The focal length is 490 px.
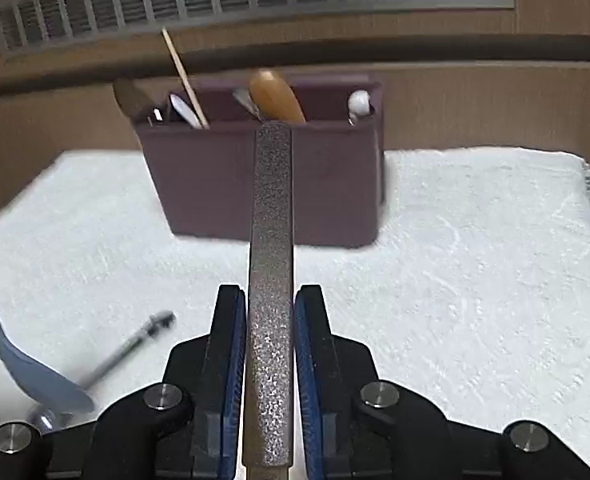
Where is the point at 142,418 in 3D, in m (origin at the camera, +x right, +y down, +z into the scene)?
(-0.025, 0.031, 0.076)

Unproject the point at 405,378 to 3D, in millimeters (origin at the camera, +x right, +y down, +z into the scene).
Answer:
(64, 81, 274)

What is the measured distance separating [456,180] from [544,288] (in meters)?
0.150

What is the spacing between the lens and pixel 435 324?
0.302 m

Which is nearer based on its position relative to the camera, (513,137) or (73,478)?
(73,478)

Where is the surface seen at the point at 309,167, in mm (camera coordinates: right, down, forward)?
(10, -50, 337)

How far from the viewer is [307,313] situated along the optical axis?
0.112m

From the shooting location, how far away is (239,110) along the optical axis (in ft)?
1.313

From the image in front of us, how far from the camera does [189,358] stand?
9.7cm

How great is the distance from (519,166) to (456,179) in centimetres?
6.6

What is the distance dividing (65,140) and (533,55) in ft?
1.824

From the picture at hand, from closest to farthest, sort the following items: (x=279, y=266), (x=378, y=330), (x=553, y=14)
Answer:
1. (x=279, y=266)
2. (x=378, y=330)
3. (x=553, y=14)

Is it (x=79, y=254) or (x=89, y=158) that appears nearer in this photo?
(x=79, y=254)

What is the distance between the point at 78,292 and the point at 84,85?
0.290 meters

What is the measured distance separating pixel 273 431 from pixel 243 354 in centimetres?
1.9

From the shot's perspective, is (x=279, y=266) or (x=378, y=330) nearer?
(x=279, y=266)

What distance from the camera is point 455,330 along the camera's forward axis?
0.294 metres

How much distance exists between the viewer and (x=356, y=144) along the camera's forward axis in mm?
318

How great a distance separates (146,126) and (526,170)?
0.334m

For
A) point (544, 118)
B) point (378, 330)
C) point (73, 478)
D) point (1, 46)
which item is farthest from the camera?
point (1, 46)

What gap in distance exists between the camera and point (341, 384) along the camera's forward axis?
89 mm

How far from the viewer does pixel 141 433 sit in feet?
0.240

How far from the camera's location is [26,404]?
28.1 centimetres
